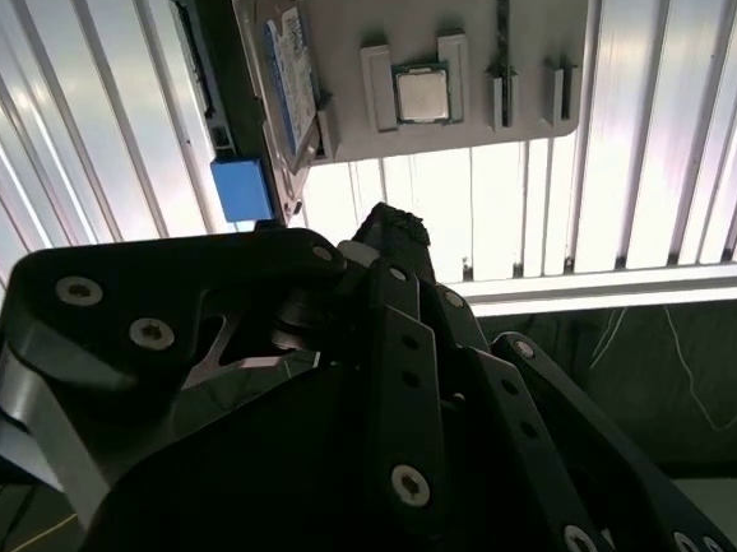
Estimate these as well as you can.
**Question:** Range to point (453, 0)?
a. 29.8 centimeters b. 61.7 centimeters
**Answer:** a. 29.8 centimeters

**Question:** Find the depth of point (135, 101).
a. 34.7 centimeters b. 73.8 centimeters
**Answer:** a. 34.7 centimeters

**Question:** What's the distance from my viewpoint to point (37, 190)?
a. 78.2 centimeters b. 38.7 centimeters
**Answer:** b. 38.7 centimeters

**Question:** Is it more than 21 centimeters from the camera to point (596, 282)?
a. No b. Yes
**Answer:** b. Yes

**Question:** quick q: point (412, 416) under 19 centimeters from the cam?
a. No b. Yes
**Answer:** b. Yes

